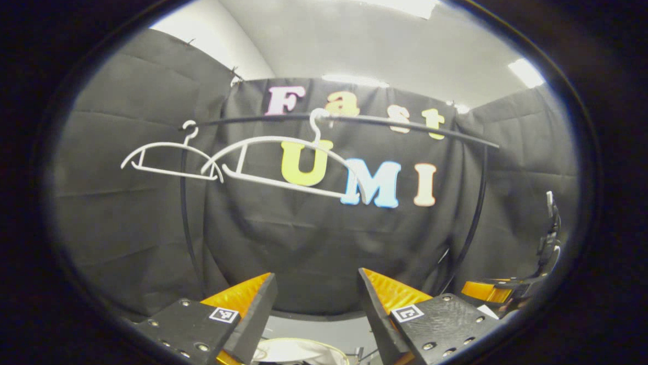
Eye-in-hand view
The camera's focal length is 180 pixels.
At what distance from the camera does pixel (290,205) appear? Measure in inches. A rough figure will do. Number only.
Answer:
37
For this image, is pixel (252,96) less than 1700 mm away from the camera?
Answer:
yes
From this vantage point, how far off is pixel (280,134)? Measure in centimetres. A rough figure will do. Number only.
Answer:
100
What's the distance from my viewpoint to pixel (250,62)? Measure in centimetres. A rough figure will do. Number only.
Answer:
147
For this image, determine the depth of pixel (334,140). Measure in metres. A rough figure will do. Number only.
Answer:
0.96
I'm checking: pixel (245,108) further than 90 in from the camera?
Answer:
no
